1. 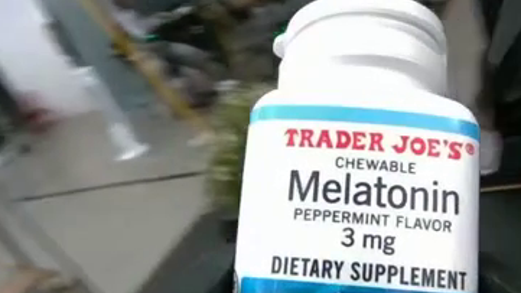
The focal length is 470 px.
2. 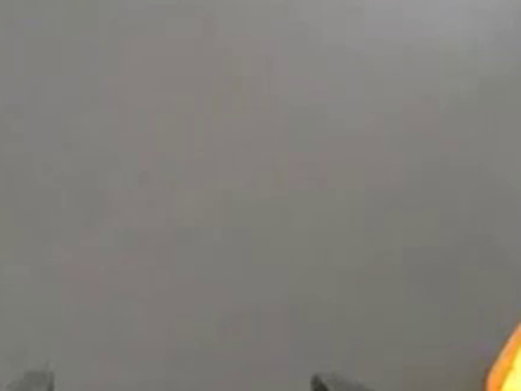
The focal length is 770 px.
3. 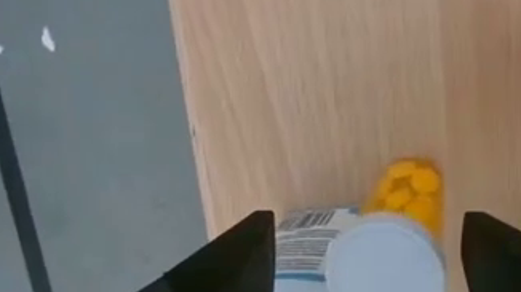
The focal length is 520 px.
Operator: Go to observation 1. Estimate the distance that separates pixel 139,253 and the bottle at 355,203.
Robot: roughly 9.1 ft
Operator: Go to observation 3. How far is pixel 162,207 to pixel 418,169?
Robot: roughly 4.2 ft
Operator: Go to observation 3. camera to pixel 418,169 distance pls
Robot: roughly 0.5 ft
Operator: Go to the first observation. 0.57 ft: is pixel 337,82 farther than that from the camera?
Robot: nope
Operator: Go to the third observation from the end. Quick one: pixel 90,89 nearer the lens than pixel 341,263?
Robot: nope
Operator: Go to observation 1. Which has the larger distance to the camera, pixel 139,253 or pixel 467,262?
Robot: pixel 139,253
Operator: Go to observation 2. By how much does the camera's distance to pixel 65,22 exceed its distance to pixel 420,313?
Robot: roughly 0.2 ft
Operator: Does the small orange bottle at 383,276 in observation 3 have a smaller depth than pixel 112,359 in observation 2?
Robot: yep
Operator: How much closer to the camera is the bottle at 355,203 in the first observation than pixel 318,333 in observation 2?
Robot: 0.4 ft
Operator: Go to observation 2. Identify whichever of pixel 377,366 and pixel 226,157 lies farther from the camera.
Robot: pixel 226,157
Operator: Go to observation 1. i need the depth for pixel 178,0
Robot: roughly 14.3 ft
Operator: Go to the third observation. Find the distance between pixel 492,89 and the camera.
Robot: roughly 0.5 ft
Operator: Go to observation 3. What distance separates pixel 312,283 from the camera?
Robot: roughly 0.4 ft
